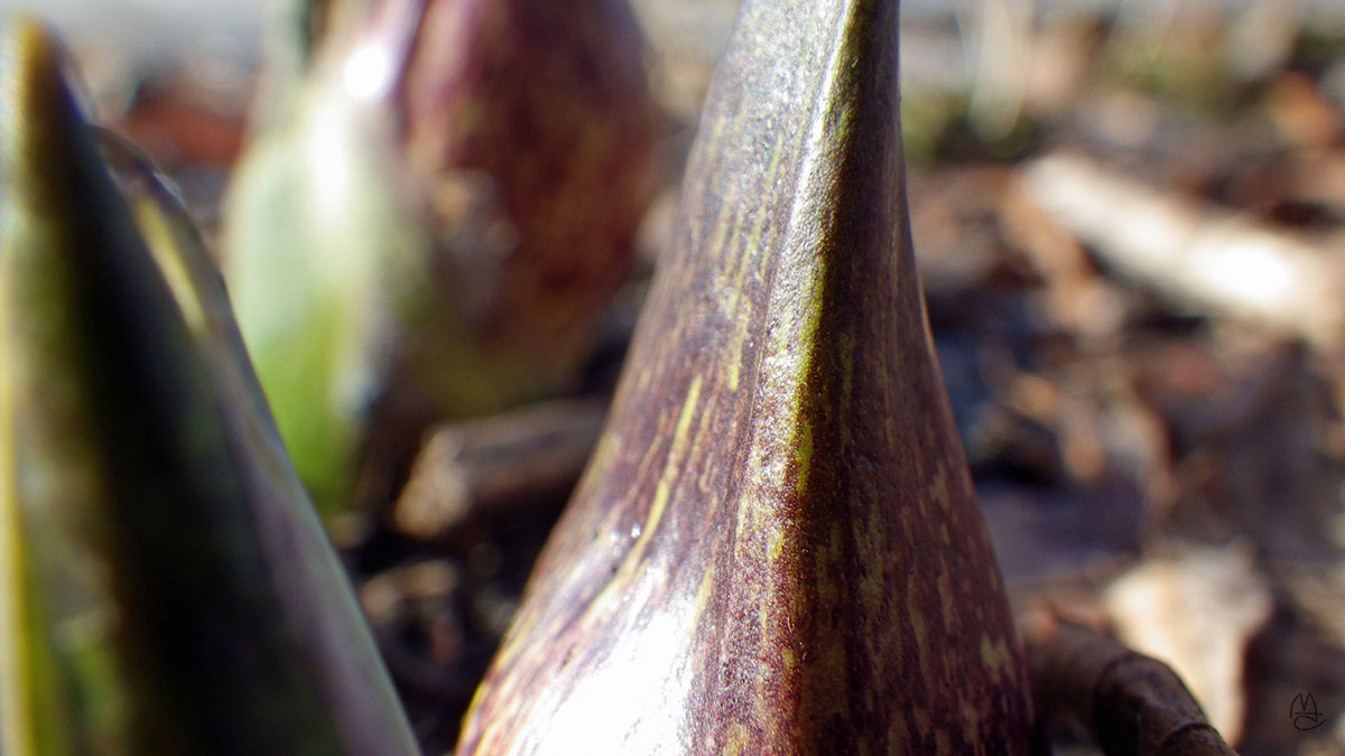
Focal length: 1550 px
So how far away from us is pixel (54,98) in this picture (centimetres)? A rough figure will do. 12cm
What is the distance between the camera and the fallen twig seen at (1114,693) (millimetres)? 173mm
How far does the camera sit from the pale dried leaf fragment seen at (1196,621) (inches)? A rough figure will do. 10in
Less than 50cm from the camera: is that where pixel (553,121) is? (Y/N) Y
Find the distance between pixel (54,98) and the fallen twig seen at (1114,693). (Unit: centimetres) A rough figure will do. 12cm
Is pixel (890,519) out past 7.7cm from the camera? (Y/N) Y
